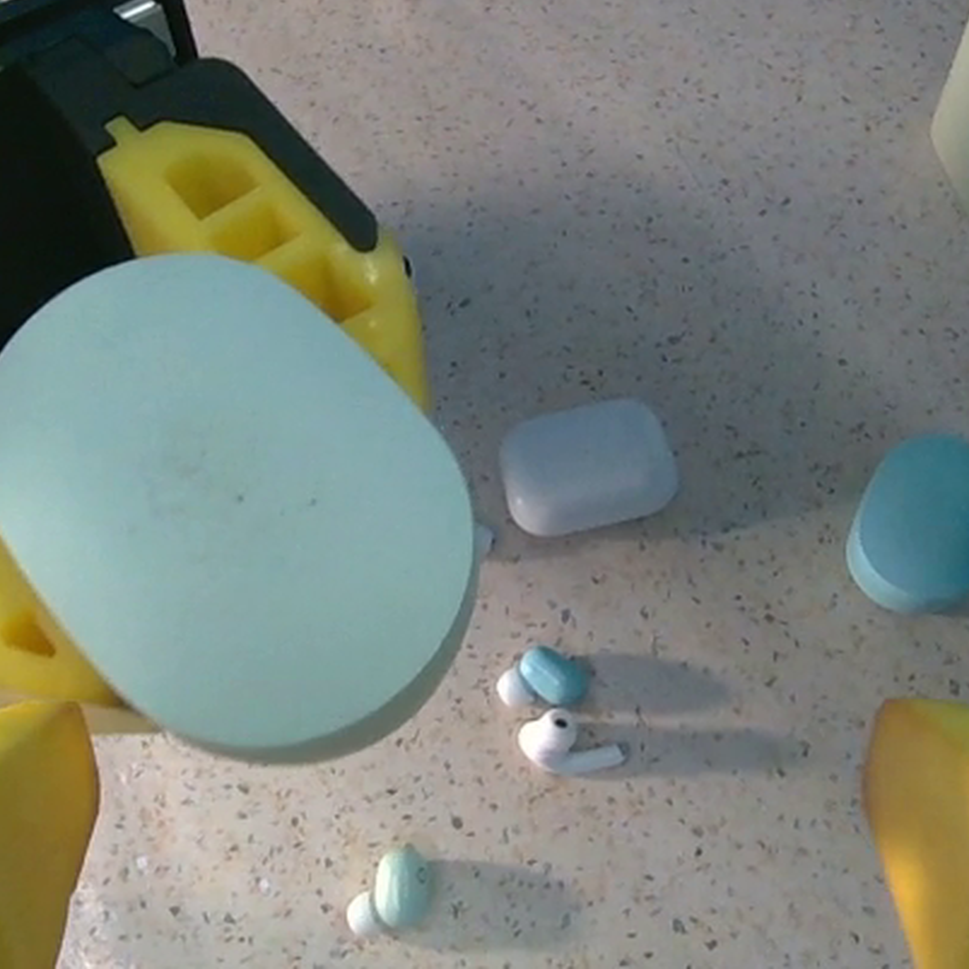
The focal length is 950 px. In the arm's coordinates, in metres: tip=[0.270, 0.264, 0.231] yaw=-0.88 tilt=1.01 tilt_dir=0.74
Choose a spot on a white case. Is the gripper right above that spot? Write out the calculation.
White case: at (589, 464)
Where the gripper would land: (542, 897)
Offset right in the picture ≈ 0.023 m
Offset up in the picture ≈ 0.131 m
Picture right, in the arm's axes = (cos(yaw), sin(yaw)) = (cos(-0.88), sin(-0.88)) = (0.637, -0.771)
Picture up, in the arm's axes = (-sin(yaw), cos(yaw)) = (0.771, 0.637)
Move = offset right × picture right + offset up × picture up = 0.023 × (0.637, -0.771) + 0.131 × (0.771, 0.637) = (0.116, 0.066) m
Target = tip + move = (0.270, 0.264) + (0.116, 0.066) = (0.386, 0.330) m
Distance to move = √(0.116² + 0.066²) = 0.133 m
Lined up (within 0.02 m)? 0.133 ≥ 0.02, so no
